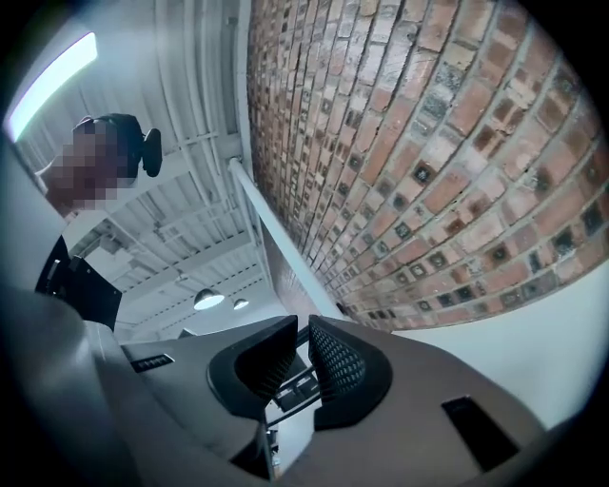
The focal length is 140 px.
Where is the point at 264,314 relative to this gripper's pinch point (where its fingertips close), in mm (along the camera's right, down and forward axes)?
(-1459, 2551, 4766)

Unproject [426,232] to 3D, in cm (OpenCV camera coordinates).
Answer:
(32.5, -2.9, 31.2)

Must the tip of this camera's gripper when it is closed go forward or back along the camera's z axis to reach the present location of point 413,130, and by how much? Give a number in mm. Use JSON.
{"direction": "forward", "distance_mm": 122}

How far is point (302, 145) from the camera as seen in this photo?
0.582 metres

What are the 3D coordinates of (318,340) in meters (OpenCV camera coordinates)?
(0.010, 0.066, 0.088)

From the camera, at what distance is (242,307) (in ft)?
15.898

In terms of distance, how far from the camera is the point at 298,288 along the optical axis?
1.884 m

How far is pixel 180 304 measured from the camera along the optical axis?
3567 millimetres

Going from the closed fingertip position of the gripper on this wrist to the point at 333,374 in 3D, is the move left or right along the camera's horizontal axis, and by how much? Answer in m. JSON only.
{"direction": "right", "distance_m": 0.025}

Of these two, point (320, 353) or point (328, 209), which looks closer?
point (320, 353)

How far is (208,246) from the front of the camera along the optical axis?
2759mm

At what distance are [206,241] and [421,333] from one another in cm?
329.7

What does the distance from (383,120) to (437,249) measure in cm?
36.3

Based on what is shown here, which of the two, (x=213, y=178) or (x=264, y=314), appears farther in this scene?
(x=264, y=314)

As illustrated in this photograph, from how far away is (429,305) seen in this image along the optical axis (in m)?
0.366

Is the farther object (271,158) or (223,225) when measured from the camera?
(223,225)

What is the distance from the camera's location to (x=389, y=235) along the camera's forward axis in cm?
42.3

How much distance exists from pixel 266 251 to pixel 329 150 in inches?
102.10

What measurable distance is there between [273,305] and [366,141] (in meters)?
5.558

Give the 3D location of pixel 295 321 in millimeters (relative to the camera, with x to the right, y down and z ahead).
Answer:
(-7, 60, 103)

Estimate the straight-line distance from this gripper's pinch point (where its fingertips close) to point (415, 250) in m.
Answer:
0.421

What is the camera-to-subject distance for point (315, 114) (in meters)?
0.432

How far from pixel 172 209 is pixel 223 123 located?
1381 mm

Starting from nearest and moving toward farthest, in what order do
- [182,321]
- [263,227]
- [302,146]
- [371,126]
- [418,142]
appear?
[418,142] → [371,126] → [302,146] → [263,227] → [182,321]

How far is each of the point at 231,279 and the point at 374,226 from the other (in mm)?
4862

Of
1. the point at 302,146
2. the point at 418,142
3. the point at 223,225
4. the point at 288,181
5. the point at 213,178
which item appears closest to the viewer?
the point at 418,142

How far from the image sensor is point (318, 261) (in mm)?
975
